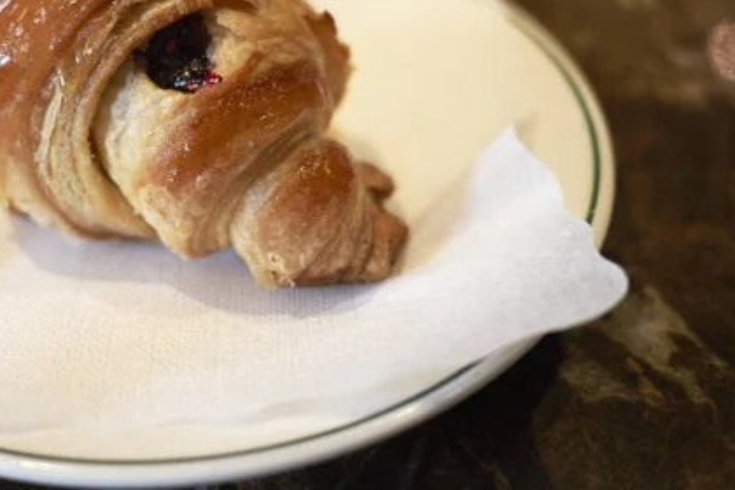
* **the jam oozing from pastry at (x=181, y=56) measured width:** 1.7 cm
